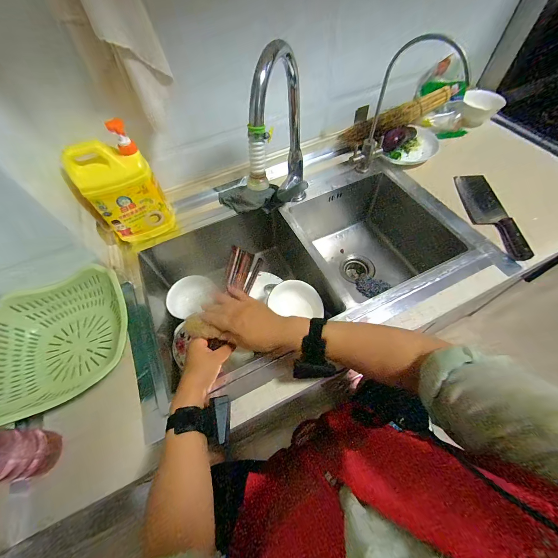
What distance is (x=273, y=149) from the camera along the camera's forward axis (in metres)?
0.82

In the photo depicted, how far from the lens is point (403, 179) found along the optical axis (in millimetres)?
758

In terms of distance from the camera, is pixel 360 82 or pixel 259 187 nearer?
pixel 259 187

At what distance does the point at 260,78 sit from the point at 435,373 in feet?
1.56

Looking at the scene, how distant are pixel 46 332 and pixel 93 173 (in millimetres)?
341

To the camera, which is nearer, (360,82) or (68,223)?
(68,223)

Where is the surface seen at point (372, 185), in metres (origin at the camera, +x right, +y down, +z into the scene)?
(0.297, -0.296, 0.820)

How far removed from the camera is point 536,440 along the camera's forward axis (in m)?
0.22

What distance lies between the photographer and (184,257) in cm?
81.9

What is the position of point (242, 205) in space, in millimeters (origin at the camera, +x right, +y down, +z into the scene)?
(-100, -202, 716)

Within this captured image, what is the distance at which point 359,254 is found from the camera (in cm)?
87.3

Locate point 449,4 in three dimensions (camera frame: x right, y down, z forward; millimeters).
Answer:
(592, -951, 898)

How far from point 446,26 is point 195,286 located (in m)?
1.28

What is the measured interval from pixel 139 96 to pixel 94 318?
0.45 metres

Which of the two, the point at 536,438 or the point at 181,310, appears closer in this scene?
the point at 536,438

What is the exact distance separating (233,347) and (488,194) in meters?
0.77

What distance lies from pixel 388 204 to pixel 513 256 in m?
0.33

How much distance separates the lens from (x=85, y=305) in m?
0.56

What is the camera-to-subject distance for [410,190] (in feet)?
2.40

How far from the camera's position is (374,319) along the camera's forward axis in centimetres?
53.7

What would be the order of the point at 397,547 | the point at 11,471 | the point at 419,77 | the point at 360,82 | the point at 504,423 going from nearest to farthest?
the point at 397,547 < the point at 504,423 < the point at 11,471 < the point at 360,82 < the point at 419,77

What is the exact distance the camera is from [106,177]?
52.8cm

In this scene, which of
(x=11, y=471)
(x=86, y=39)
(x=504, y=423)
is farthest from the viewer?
(x=86, y=39)
